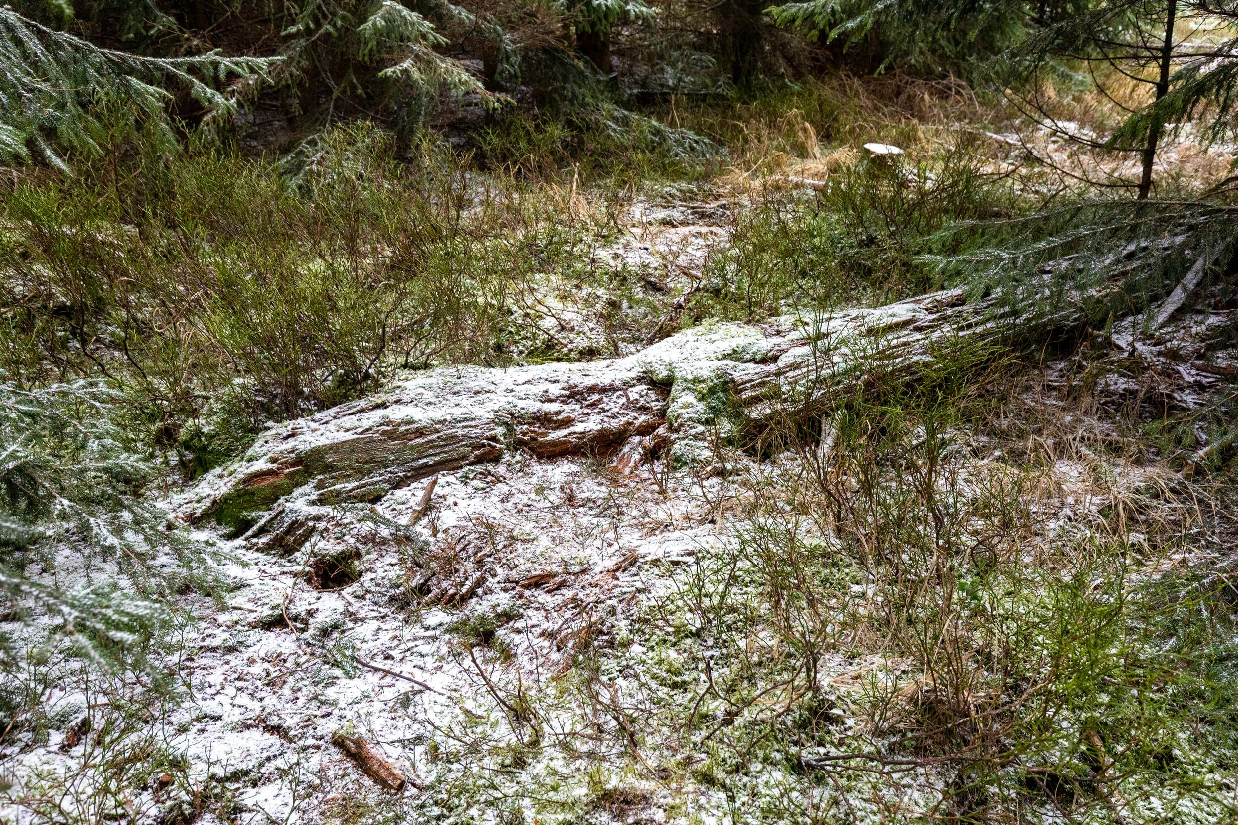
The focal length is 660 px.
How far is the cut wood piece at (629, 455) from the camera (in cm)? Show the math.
Edge pixels: (643, 436), (614, 472)
Real span ≈ 23.5 cm
Span in the image = sqrt((643 - 614)^2 + (472 - 436)^2) = 46 px
Distance = focal length * real span / span in the image = 660 * 23.5 / 46 = 337.2 cm
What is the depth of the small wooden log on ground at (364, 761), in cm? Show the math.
Edge pixels: (335, 732), (400, 790)
Real span ≈ 27.2 cm
Span in the image = sqrt((400 - 335)^2 + (790 - 732)^2) = 87 px
Distance = focal length * real span / span in the image = 660 * 27.2 / 87 = 206.3 cm
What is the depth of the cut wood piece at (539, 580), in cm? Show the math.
Edge pixels: (518, 583), (561, 575)
Real span ≈ 18.1 cm
Span in the image = sqrt((561 - 518)^2 + (583 - 575)^2) = 44 px
Distance = focal length * real span / span in the image = 660 * 18.1 / 44 = 271.5 cm
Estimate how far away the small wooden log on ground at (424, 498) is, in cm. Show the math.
Edge pixels: (437, 476), (409, 526)
Real span ≈ 26.5 cm
Span in the image = sqrt((437 - 409)^2 + (526 - 476)^2) = 57 px
Distance = focal length * real span / span in the image = 660 * 26.5 / 57 = 306.8 cm
